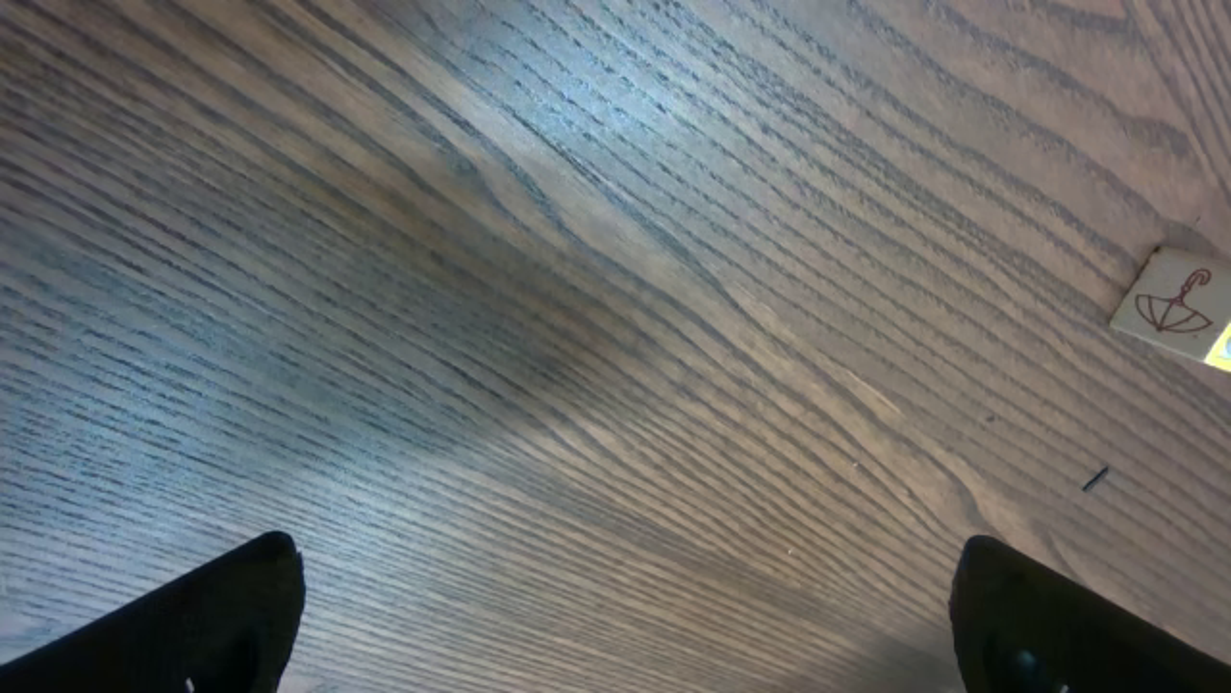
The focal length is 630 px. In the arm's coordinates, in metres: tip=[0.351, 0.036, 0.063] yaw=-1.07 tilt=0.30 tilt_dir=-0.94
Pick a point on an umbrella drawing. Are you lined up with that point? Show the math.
Umbrella drawing: pixel (1172, 305)
Going straight down, the gripper lands at: (530, 366)
Gap right in the picture ≈ 0.206 m
Gap up in the picture ≈ 0.004 m
Picture right, in the arm's axes = (cos(yaw), sin(yaw)) = (cos(-1.07), sin(-1.07)) = (0.480, -0.877)
Picture up, in the arm's axes = (-sin(yaw), cos(yaw)) = (0.877, 0.480)
Move = gap right × picture right + gap up × picture up = 0.206 × (0.480, -0.877) + 0.004 × (0.877, 0.480) = (0.102, -0.179) m
Goal = tip + move = (0.351, 0.036) + (0.102, -0.179) = (0.453, -0.143) m
Length of the move = √(0.102² + (-0.179)²) = 0.206 m
Lined up (within 0.02 m)? 0.206 ≥ 0.02, so no
